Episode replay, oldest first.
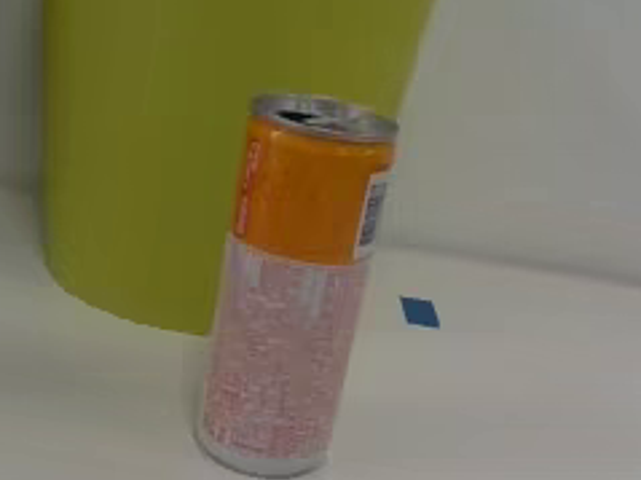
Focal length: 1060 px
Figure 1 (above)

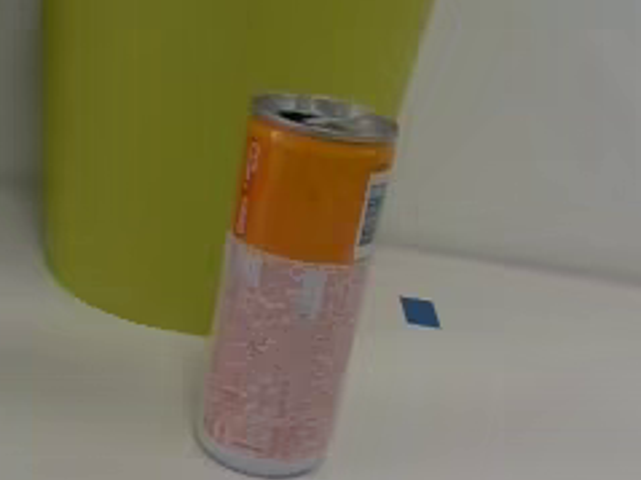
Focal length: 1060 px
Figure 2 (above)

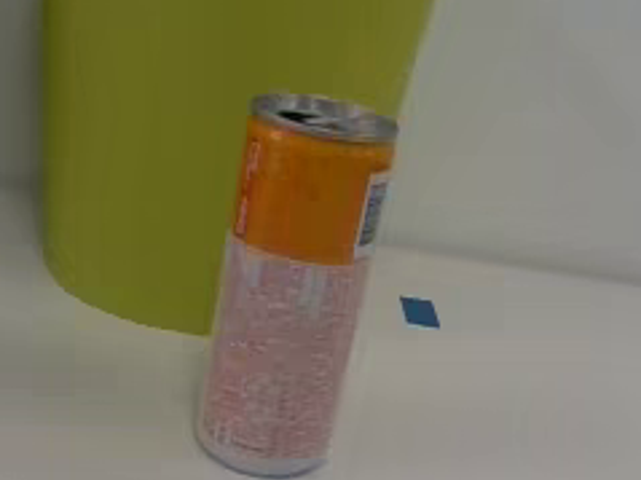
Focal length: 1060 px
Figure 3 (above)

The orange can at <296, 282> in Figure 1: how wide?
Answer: Something like 2.0 inches.
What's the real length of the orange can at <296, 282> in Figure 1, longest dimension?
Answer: Probably 5.5 inches.
